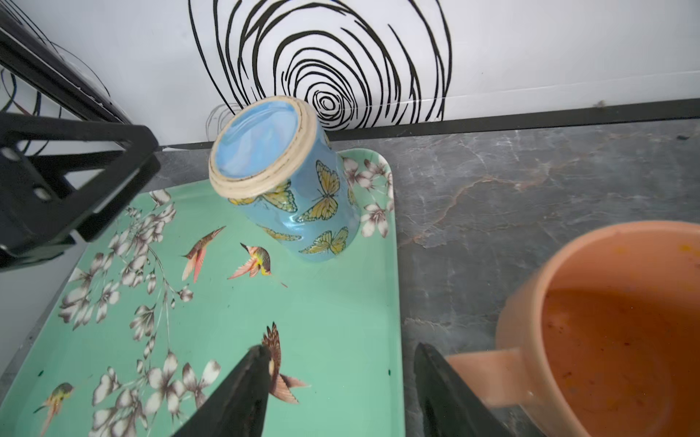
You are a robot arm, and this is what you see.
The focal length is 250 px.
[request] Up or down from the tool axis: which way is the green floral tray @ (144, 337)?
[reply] down
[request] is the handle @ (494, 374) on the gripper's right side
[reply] yes
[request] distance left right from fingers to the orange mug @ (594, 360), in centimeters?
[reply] 14.6 cm right
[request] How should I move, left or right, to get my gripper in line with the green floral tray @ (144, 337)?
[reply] left
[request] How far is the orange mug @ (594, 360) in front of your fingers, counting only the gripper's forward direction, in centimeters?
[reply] 2.8 cm
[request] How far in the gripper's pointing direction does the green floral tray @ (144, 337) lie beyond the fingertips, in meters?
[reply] 0.123 m
